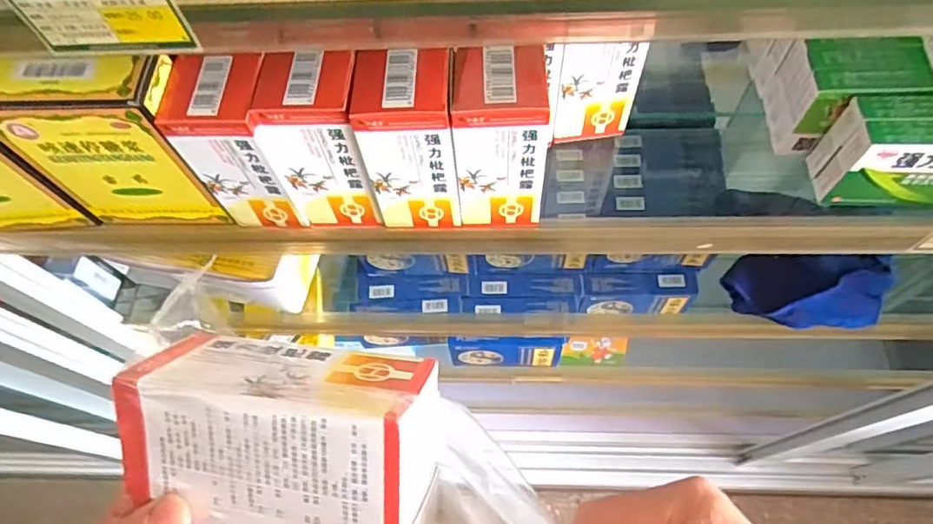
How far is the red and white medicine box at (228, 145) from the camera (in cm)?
39.8
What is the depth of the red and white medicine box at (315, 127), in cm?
39.6
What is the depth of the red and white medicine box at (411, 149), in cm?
39.0
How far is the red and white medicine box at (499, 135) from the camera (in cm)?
38.7
